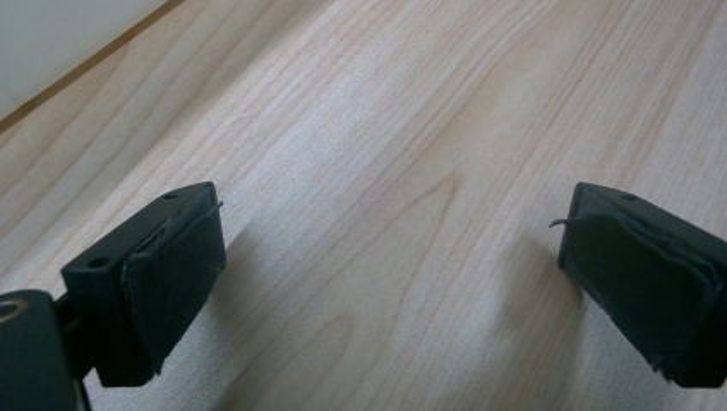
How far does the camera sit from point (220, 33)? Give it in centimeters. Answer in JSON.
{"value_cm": 13.0}

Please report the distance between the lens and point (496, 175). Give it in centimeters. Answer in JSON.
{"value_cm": 10.8}

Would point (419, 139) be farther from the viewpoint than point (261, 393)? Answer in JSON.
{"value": true}

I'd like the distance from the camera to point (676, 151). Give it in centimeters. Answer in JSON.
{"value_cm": 11.2}

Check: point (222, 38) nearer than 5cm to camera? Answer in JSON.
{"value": false}

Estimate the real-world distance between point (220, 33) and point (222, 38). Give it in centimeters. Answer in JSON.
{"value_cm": 0.3}

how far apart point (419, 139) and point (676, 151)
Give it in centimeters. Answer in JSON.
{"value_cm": 7.8}

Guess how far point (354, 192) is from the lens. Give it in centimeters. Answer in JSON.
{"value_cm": 10.5}

